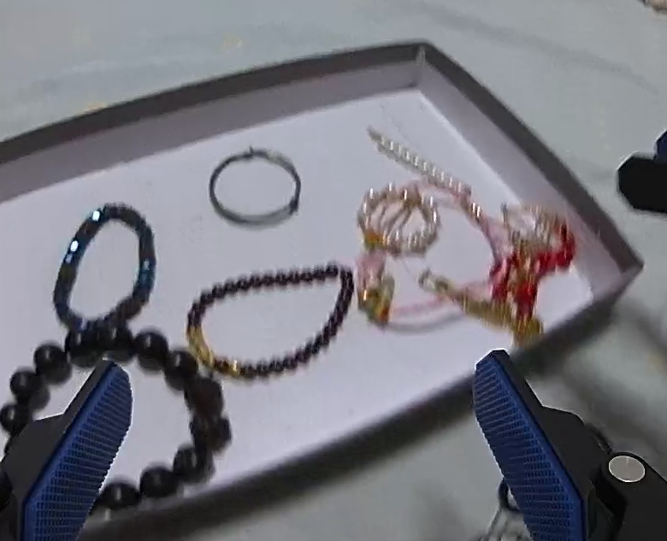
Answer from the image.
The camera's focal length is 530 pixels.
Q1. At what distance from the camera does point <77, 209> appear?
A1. Around 9.5 inches.

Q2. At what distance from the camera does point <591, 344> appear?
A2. Around 8.8 inches.

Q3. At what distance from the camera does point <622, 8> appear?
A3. Around 18.3 inches.

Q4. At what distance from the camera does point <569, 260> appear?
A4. Around 9.5 inches.

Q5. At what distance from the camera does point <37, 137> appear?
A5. Around 9.0 inches.

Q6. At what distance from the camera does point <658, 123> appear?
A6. Around 13.0 inches.

